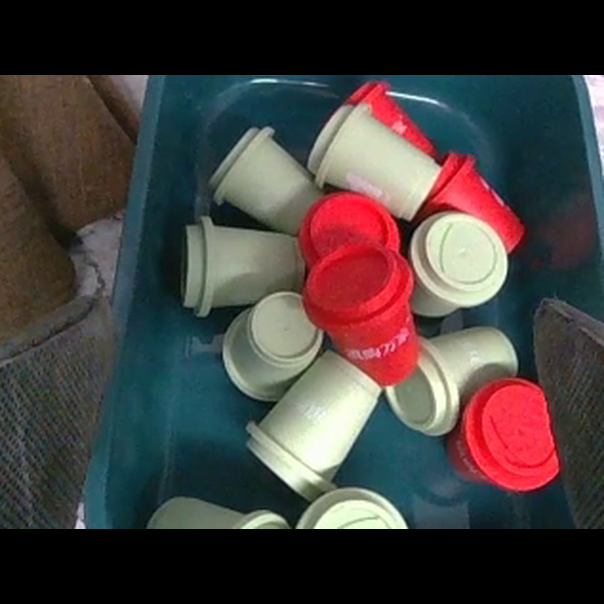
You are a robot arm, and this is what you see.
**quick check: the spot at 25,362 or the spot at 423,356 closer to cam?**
the spot at 25,362

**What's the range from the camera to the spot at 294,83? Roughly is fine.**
~326 mm

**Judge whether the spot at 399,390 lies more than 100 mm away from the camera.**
yes

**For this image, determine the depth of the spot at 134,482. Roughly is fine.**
~240 mm

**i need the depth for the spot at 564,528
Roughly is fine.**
~253 mm

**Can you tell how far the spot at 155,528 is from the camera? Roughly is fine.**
~239 mm

